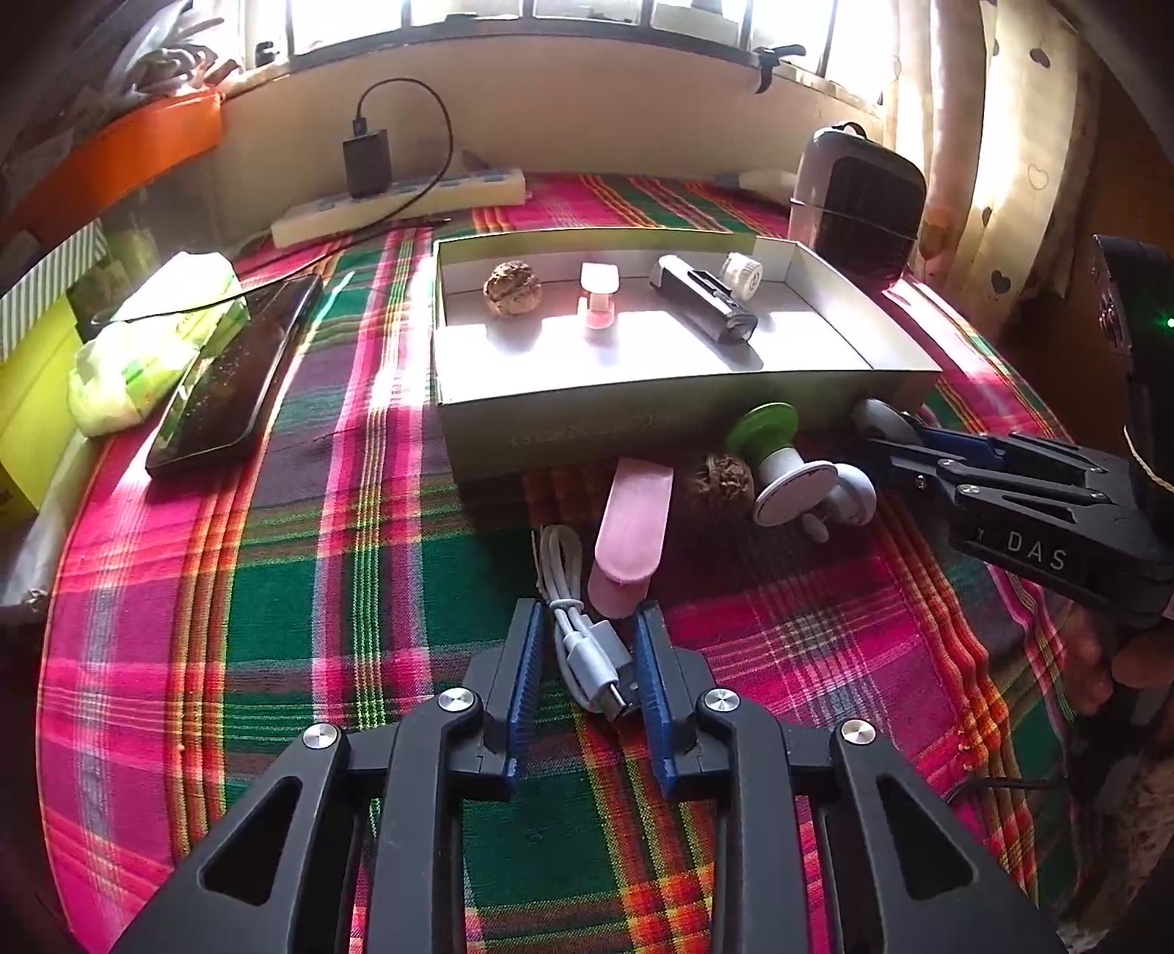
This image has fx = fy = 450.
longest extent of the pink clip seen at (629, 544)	5 centimetres.
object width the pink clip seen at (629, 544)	2 centimetres.
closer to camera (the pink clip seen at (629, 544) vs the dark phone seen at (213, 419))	The pink clip.
